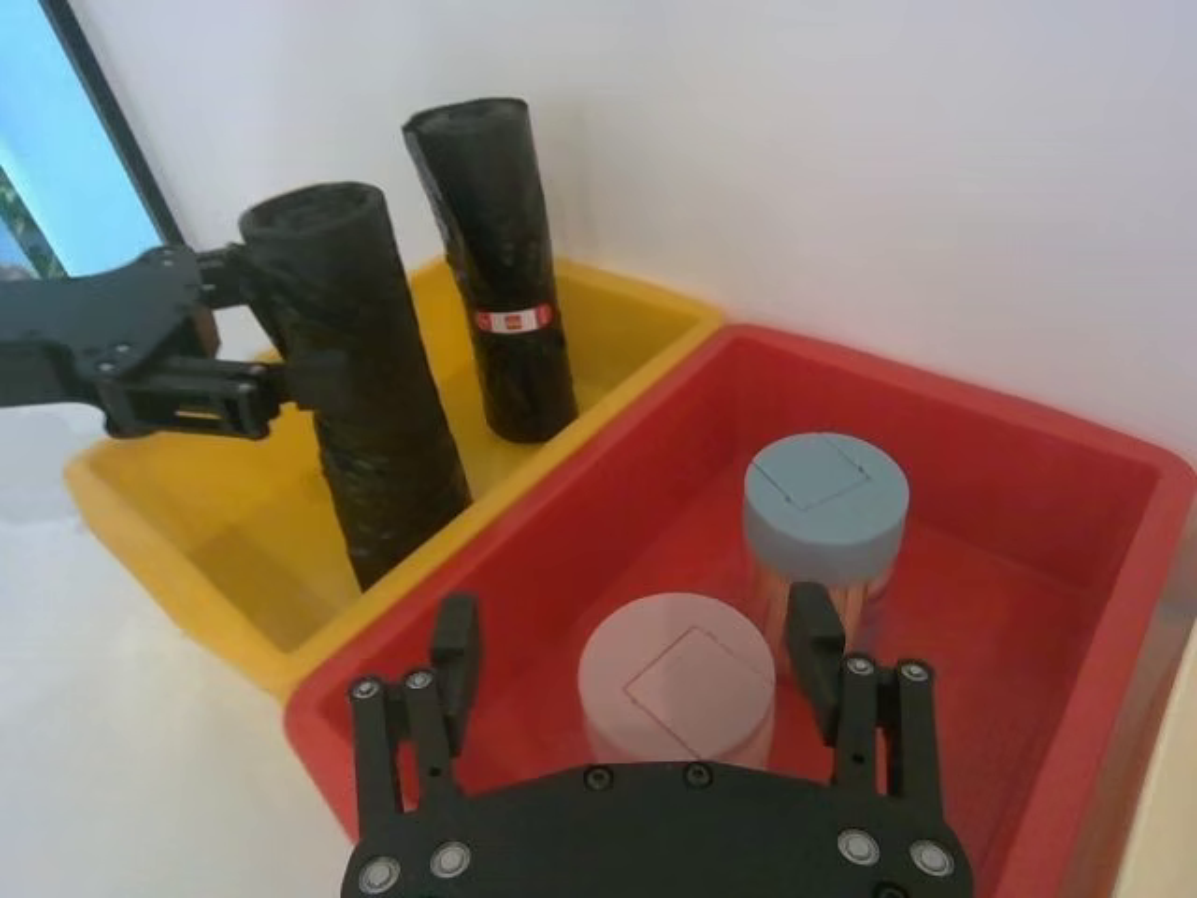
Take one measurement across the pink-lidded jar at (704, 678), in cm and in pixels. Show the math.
Physical size ≈ 4.8 cm
Endpoints: (578, 671), (774, 683)
Size in the image = √((774 - 578)² + (683 - 671)²) = 196 px
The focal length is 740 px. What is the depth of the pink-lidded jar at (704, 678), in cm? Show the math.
Depth = focal length × physical size / size in the image = 740 × 4.8 / 196 = 18.1 cm
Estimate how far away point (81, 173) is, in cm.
79.3
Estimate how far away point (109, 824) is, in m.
0.256
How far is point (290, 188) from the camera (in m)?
0.536
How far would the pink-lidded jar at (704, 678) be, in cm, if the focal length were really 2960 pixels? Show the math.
Depth = focal length × physical size / size in the image = 2960 × 4.8 / 196 = 72.5 cm
